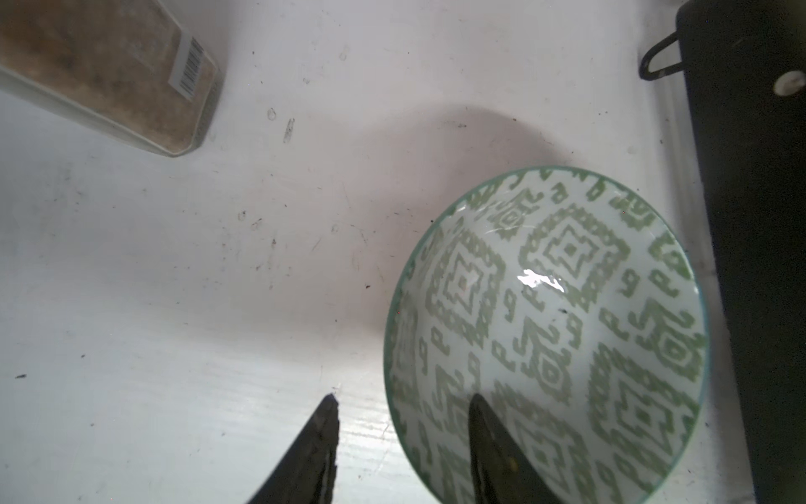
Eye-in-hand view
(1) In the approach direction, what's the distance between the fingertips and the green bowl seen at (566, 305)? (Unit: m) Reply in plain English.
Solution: Looking down the gripper's axis, the fingertips are behind the green bowl seen at (566, 305) by 0.050 metres.
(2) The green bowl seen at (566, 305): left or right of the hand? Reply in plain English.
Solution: To bring the tool in line with the green bowl seen at (566, 305), nudge it right.
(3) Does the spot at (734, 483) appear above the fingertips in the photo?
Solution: No.
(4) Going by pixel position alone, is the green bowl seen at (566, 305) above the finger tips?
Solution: Yes.
